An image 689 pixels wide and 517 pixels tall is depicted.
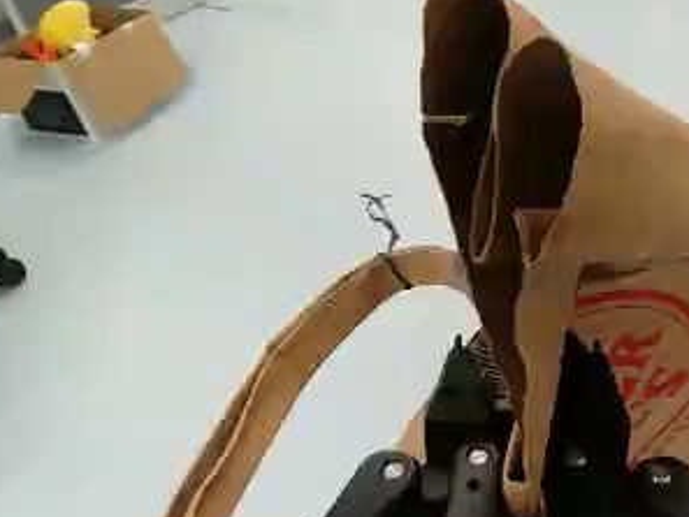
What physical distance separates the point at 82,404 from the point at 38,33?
1275 mm

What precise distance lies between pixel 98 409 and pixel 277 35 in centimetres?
198.6

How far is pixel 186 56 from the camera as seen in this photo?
2.74m

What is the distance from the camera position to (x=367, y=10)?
2.95 m

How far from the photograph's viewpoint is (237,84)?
8.057 feet

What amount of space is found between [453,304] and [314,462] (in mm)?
462

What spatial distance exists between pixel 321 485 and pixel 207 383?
1.230 ft

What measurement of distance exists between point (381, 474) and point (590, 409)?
5.3 cm

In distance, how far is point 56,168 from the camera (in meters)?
2.13

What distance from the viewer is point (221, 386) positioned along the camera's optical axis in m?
1.34

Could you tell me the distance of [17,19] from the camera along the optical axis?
8.385 ft

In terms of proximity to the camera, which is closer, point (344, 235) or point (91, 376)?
point (91, 376)

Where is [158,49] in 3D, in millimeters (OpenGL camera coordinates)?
(-629, 754, -2266)

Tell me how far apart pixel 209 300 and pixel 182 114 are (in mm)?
1026

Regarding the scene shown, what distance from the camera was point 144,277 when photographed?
165.5 cm

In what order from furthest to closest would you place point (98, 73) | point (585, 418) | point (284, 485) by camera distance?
point (98, 73) → point (284, 485) → point (585, 418)

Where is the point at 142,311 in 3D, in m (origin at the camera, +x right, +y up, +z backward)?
(-0.456, -0.123, -1.557)

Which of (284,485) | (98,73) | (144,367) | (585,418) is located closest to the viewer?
(585,418)

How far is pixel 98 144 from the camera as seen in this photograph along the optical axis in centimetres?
220.8

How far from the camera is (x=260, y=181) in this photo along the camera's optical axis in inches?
74.56

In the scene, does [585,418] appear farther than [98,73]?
No

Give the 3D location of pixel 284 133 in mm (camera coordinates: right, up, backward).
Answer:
(-196, 445, -2104)
